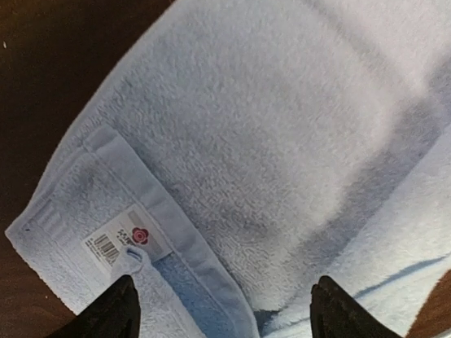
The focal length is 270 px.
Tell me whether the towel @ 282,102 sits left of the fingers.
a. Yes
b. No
b
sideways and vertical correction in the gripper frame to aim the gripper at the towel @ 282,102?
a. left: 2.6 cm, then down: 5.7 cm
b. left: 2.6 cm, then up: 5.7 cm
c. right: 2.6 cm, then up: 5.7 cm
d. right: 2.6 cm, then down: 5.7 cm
c
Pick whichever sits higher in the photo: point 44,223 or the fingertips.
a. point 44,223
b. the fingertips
a
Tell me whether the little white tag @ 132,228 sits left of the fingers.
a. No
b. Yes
b
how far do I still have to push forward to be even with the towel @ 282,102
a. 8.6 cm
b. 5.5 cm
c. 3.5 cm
b
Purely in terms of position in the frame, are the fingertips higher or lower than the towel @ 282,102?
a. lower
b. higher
a
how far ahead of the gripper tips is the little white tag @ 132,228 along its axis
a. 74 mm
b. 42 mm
b
